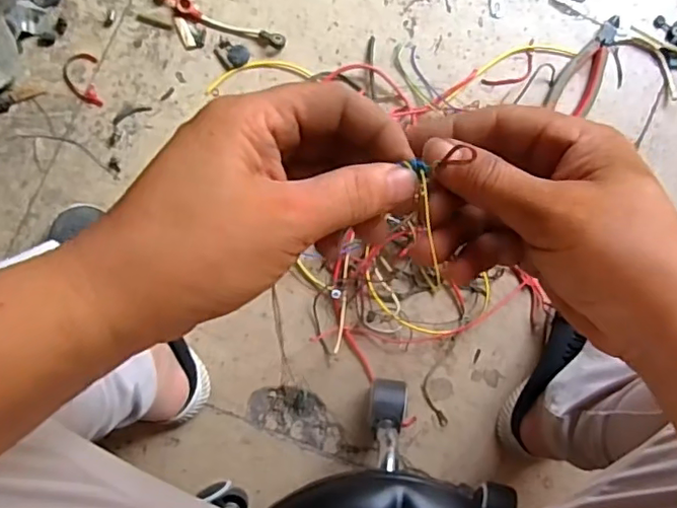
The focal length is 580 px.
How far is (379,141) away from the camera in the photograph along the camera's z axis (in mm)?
235

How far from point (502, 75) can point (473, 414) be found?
40.3 centimetres

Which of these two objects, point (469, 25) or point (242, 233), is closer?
point (242, 233)

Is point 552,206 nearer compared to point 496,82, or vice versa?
point 552,206

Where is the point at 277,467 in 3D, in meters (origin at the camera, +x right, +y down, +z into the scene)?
(-0.066, 0.243, 0.677)

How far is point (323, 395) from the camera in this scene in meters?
0.678

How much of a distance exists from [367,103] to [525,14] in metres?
0.541

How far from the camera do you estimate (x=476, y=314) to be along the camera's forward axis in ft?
2.199

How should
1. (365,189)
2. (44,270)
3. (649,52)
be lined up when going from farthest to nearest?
(649,52) > (365,189) > (44,270)

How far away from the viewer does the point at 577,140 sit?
0.719 ft

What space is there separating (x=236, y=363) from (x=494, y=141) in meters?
0.505

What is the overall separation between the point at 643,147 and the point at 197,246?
0.647 meters

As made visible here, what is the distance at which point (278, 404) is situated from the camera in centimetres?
68.0

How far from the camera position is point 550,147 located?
0.227m

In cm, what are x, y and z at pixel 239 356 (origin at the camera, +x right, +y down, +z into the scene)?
(-10.7, 11.6, 67.8)

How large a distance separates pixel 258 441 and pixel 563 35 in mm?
595

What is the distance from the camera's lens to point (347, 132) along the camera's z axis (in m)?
0.234

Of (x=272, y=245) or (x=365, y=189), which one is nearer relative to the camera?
(x=272, y=245)

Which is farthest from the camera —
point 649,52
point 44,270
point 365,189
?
point 649,52

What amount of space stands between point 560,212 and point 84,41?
627 mm

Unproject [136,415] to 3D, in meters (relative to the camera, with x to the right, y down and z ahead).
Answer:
(-0.173, 0.142, 0.541)

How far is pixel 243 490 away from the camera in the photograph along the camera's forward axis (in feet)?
2.199

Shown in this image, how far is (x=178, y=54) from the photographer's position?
2.214 feet
